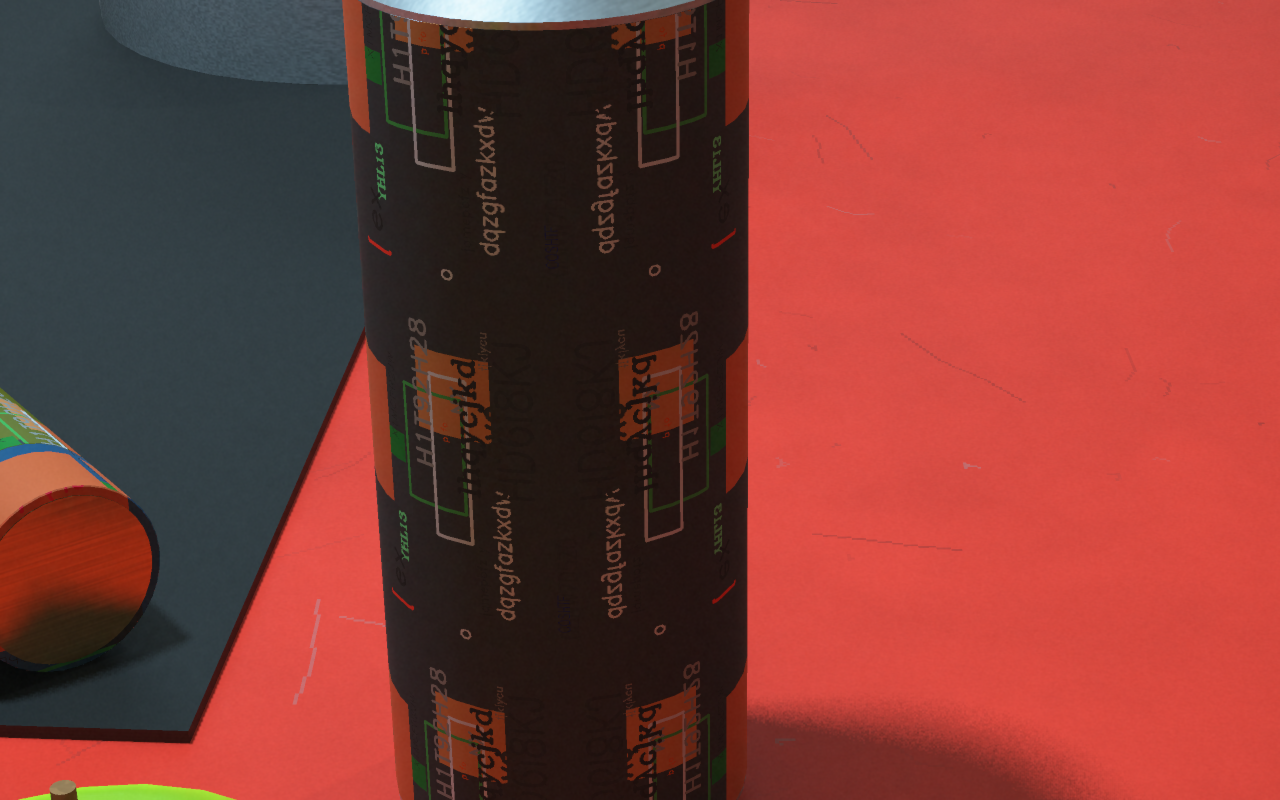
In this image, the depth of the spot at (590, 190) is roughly 316mm.
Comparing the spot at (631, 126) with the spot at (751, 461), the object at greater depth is the spot at (751, 461).
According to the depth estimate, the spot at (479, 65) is 309mm from the camera.
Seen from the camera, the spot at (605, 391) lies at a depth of 328mm.
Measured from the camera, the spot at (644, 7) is 309mm away.
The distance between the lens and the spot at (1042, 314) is 544mm.
